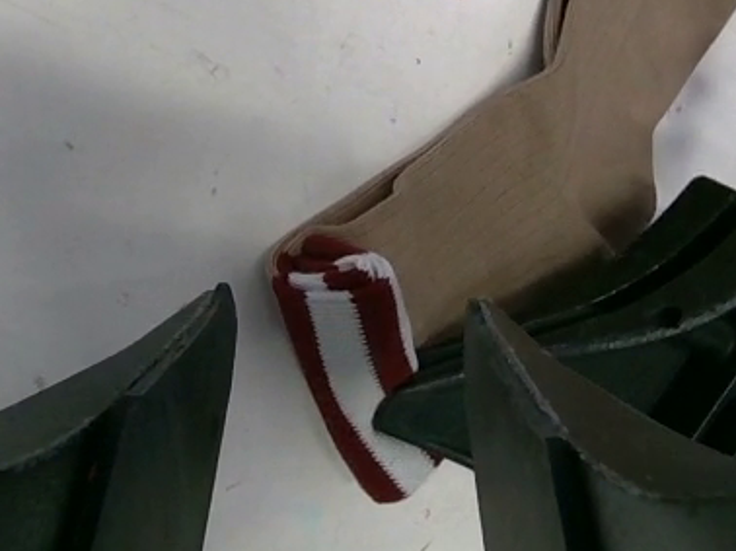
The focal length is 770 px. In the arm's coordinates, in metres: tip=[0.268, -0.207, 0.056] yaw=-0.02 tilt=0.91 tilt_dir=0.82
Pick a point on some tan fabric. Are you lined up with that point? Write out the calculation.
Tan fabric: pixel (518, 195)
Spot straight below the gripper: (230, 256)
Gap right in the picture ≈ 0.096 m
Gap up in the picture ≈ 0.003 m
Picture right, in the arm's axes = (cos(yaw), sin(yaw)) = (cos(-0.02), sin(-0.02)) = (1.000, -0.020)
Picture up, in the arm's axes = (-sin(yaw), cos(yaw)) = (0.020, 1.000)
Move = gap right * picture right + gap up * picture up = 0.096 * (1.000, -0.020) + 0.003 * (0.020, 1.000) = (0.096, 0.001) m
Target = tip + move = (0.268, -0.207) + (0.096, 0.001) = (0.364, -0.206) m
Length of the move = sqrt(0.096^2 + 0.001^2) = 0.096 m
Lined up (within 0.02 m)? 0.096 >= 0.02, so no
